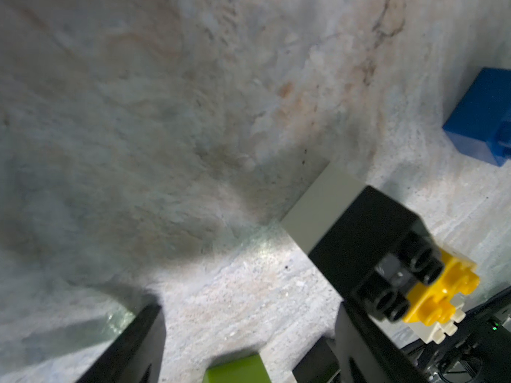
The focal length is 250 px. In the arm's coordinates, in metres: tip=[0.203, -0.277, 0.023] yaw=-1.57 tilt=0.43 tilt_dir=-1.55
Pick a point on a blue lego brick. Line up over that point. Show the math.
Blue lego brick: at (501, 107)
Going straight down, the gripper lands at: (234, 284)
Offset right in the picture ≈ 0.119 m
Offset up in the picture ≈ 0.063 m
Picture right, in the arm's axes = (cos(yaw), sin(yaw)) = (cos(-1.57), sin(-1.57)) = (0.001, -1.000)
Picture up, in the arm's axes = (-sin(yaw), cos(yaw)) = (1.000, 0.001)
Move = offset right × picture right + offset up × picture up = 0.119 × (0.001, -1.000) + 0.063 × (1.000, 0.001) = (0.063, -0.119) m
Goal = tip + move = (0.203, -0.277) + (0.063, -0.119) = (0.266, -0.396) m
Distance to move = √(0.063² + (-0.119)²) = 0.135 m
Lined up already (within 0.02 m)? 0.135 ≥ 0.02, so no
